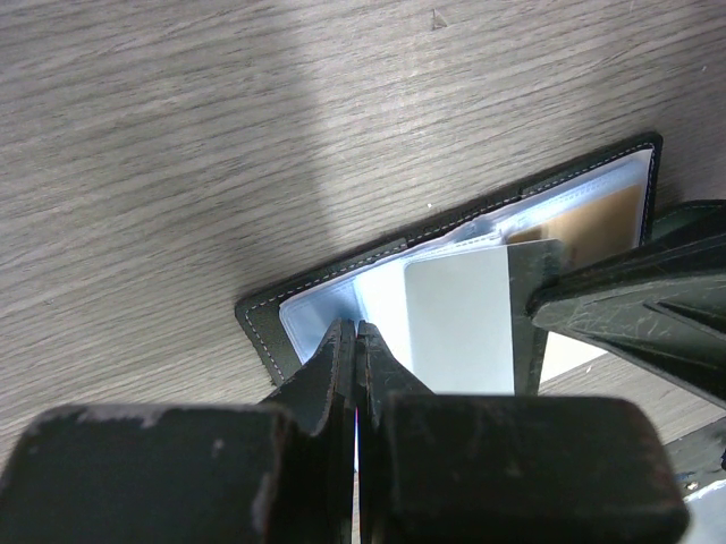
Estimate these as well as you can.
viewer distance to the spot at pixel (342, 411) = 7.5 centimetres
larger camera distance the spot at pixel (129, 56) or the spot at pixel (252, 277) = The spot at pixel (252, 277)
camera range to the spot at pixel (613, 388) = 24.7 centimetres
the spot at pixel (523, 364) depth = 18.3 centimetres
